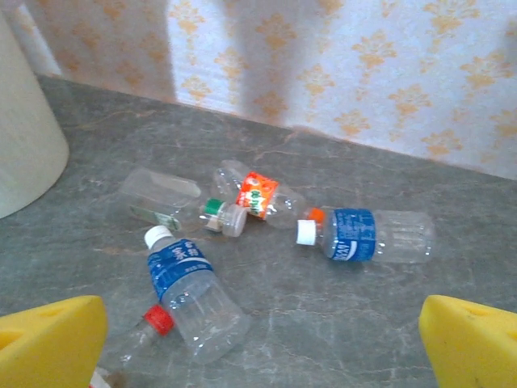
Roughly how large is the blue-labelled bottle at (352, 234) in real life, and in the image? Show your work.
Actual size ≈ 16.0 cm
Edges: (297, 233), (434, 237)
Size in pixels = √((434 - 297)² + (237 - 233)²) = 137 px
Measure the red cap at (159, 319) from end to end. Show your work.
Actual size ≈ 3.0 cm
Edges: (149, 309), (170, 330)
Size in pixels = √((170 - 149)² + (330 - 309)²) = 30 px
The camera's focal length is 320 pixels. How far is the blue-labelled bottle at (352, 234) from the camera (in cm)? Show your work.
Distance from the camera = focal length × actual size / size in pixels = 320 × 16.0 / 137 = 37.4 cm
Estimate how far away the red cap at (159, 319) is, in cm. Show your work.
Distance from the camera = focal length × actual size / size in pixels = 320 × 3.0 / 30 = 32.0 cm
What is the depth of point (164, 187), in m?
0.407
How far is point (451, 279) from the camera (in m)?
0.392
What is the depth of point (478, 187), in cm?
49.1
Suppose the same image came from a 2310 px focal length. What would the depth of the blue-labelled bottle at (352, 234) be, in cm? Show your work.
Distance from the camera = focal length × actual size / size in pixels = 2310 × 16.0 / 137 = 269.8 cm
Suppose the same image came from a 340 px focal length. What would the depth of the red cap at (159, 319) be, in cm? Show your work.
Distance from the camera = focal length × actual size / size in pixels = 340 × 3.0 / 30 = 34.0 cm
